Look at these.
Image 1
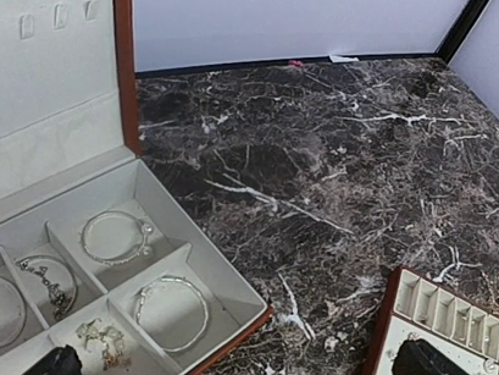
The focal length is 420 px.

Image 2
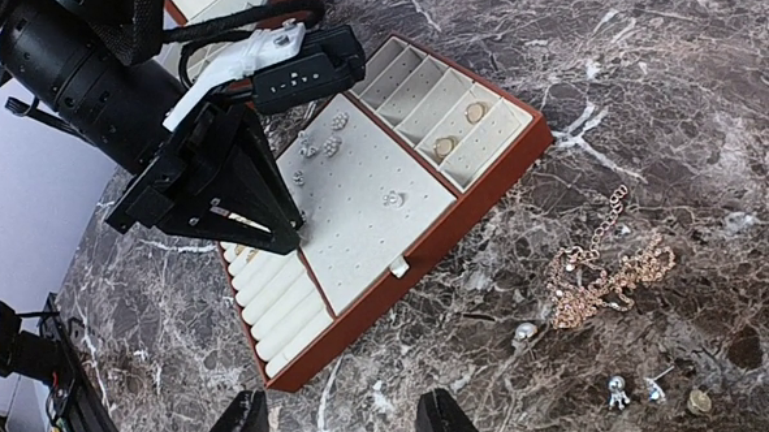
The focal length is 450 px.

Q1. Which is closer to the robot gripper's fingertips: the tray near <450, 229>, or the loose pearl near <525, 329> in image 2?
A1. the loose pearl

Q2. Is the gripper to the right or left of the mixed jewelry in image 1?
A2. right

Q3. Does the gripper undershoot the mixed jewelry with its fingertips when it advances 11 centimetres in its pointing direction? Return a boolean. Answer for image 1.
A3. true

